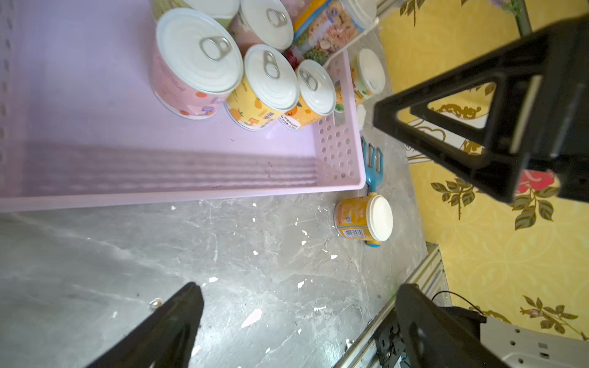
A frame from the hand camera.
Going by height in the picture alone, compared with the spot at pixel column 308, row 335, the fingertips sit higher.
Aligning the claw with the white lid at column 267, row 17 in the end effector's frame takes 3.5 cm to the left and 13.9 cm up.
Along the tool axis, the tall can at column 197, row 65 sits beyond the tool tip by 14.6 cm.
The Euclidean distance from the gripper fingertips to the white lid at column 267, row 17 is 28.3 cm.
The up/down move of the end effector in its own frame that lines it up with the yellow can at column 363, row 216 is 10.2 cm down.
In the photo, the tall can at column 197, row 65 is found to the left of the gripper.
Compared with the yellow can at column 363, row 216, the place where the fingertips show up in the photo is lower.
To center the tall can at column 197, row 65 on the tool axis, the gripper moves 8.8 cm to the left and 9.0 cm up.
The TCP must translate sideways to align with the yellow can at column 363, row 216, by 10.3 cm to the right.
